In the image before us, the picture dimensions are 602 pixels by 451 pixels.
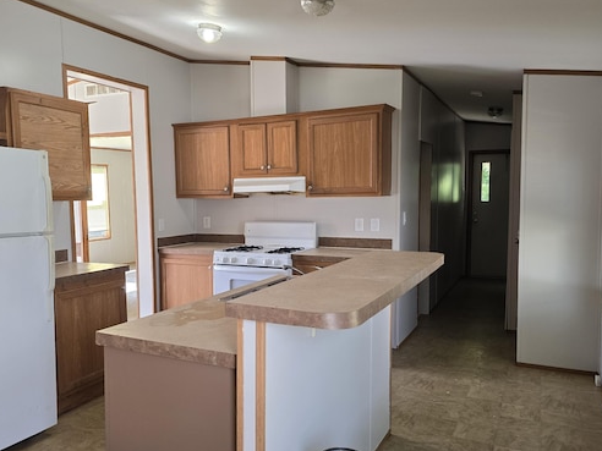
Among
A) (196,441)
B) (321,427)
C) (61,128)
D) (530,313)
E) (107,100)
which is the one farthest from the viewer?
(107,100)

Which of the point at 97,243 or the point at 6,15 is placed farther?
the point at 97,243

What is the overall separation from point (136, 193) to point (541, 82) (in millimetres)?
3497

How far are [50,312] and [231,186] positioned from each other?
7.31ft

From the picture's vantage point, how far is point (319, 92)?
488cm

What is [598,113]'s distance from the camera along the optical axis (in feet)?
13.4

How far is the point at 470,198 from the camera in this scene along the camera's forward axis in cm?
884

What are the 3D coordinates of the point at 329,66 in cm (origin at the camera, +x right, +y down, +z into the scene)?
(25, -142, 483)

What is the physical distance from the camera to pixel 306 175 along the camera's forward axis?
4.63 m

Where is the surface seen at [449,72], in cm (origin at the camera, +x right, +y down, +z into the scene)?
(130, -134, 477)

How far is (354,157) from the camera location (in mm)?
4452

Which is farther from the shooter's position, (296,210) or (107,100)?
(107,100)

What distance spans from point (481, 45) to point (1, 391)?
11.8 ft

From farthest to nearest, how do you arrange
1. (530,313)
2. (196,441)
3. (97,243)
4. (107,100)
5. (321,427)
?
(97,243) → (107,100) → (530,313) → (321,427) → (196,441)

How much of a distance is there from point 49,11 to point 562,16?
3242mm

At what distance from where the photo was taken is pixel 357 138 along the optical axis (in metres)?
4.43

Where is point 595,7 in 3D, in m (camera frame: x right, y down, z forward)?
(1.40, -1.04, 2.64)

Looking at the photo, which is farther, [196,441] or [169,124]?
[169,124]

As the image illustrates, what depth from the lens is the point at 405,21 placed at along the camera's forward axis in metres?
3.15

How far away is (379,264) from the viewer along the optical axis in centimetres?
255

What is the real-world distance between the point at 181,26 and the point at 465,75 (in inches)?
98.8

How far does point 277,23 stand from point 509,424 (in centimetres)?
294

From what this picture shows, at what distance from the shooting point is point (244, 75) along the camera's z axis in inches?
200
